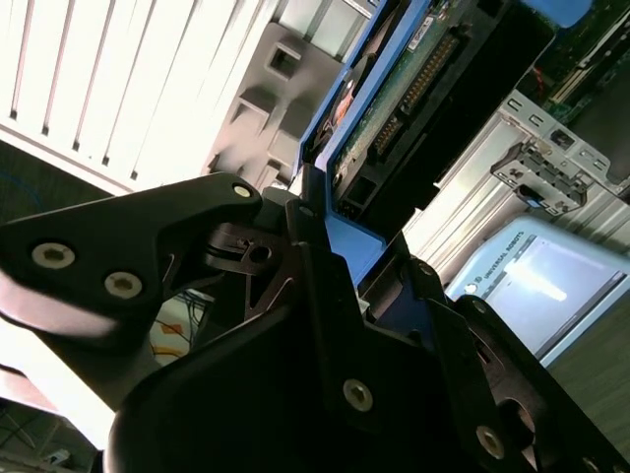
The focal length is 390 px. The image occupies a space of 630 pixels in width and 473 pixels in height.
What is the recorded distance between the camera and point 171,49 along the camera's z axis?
17.26 inches

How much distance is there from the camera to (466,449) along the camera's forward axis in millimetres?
68

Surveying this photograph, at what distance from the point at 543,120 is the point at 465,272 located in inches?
10.87

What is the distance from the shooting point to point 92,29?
1.416 ft

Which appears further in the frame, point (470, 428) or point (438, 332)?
point (438, 332)

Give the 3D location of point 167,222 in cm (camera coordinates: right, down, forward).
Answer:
(-3.2, -0.3, 8.6)

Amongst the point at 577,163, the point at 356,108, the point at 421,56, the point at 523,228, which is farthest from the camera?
the point at 523,228

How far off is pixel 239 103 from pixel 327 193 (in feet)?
1.089

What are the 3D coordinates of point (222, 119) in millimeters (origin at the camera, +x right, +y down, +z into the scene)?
(-111, -140, 476)

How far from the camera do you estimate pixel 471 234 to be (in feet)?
1.772

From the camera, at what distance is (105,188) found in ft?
1.749

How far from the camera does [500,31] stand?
0.335ft

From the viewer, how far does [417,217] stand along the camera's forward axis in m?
0.531

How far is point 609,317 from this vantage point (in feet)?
5.522

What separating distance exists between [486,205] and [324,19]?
309 mm

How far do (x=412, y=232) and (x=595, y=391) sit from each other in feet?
6.709

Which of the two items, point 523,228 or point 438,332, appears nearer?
point 438,332

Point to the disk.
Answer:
(412, 89)
